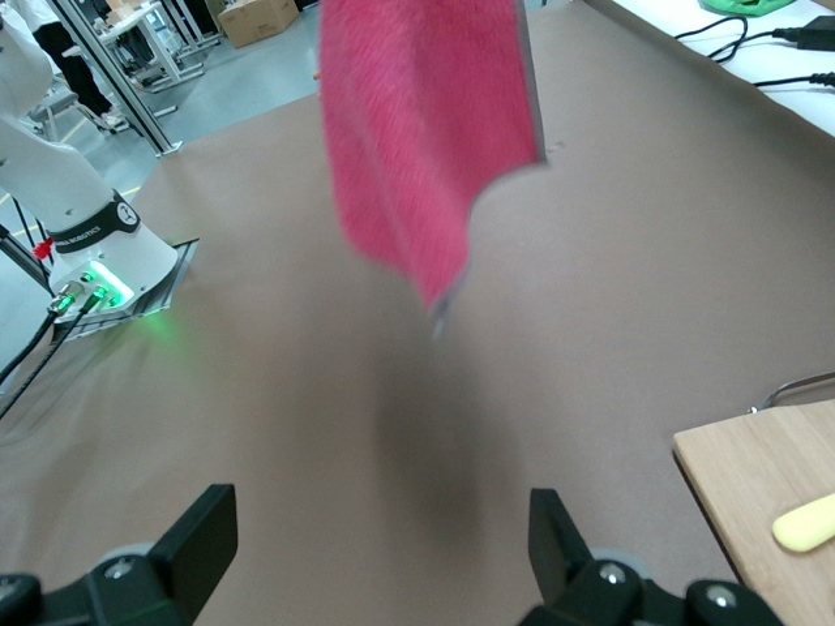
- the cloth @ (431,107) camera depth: 259 millimetres
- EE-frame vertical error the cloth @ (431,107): up 154 millimetres
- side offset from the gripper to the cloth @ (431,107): right 17 millimetres
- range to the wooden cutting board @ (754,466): 358 millimetres
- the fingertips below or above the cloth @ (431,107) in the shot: below
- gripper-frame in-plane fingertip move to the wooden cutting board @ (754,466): right 252 millimetres / down 71 millimetres
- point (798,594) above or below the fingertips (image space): below
